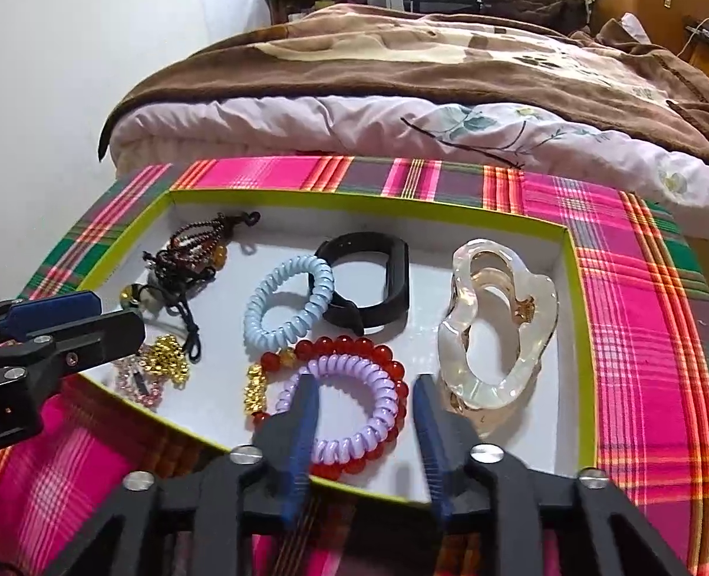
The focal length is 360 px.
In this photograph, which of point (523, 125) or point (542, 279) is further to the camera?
point (523, 125)

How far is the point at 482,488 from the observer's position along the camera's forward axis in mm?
69

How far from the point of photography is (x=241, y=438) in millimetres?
148

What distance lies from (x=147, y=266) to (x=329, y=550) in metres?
0.22

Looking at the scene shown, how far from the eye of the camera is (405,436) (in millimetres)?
144

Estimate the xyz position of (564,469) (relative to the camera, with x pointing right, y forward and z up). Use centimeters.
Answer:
(8.5, 11.6, -7.4)

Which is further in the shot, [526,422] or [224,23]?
[224,23]

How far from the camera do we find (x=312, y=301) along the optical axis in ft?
0.54

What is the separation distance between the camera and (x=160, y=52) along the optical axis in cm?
127.2

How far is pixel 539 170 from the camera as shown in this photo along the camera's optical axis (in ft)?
1.53

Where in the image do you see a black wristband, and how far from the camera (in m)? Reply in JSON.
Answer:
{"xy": [395, 277], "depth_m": 0.181}

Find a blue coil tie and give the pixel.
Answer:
[260, 306]

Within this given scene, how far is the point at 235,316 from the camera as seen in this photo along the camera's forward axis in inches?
7.77

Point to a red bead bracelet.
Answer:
[342,345]

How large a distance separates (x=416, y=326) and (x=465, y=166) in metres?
0.17

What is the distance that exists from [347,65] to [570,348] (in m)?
0.76

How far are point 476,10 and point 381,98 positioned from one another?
2.08m

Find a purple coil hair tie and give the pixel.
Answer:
(342, 412)

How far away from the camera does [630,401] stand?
138mm

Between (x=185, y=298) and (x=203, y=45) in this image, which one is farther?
(x=203, y=45)

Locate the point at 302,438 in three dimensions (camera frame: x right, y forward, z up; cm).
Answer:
(-1.4, 8.8, -3.9)
